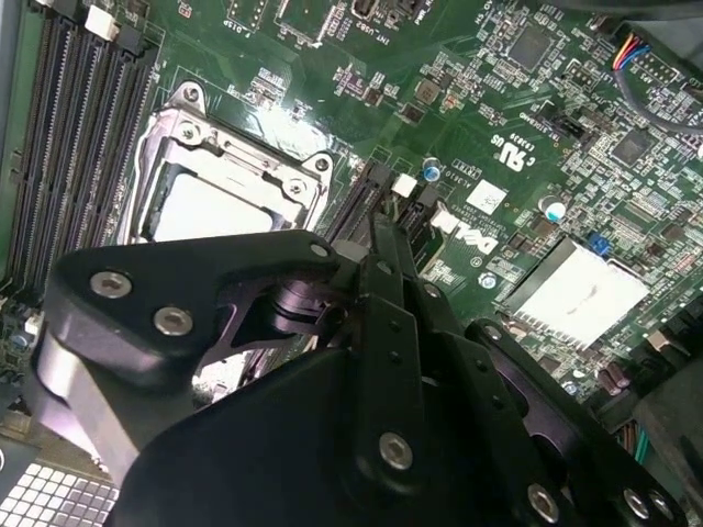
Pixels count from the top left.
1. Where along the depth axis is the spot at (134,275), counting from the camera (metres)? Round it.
About 0.08 m.
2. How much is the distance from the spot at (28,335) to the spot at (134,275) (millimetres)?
About 201 mm.
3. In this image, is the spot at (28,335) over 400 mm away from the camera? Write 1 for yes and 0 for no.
0
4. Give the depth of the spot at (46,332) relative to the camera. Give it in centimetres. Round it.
About 7 cm.
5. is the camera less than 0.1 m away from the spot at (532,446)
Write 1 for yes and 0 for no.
1
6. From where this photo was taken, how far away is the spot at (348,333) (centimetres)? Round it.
About 10 cm.
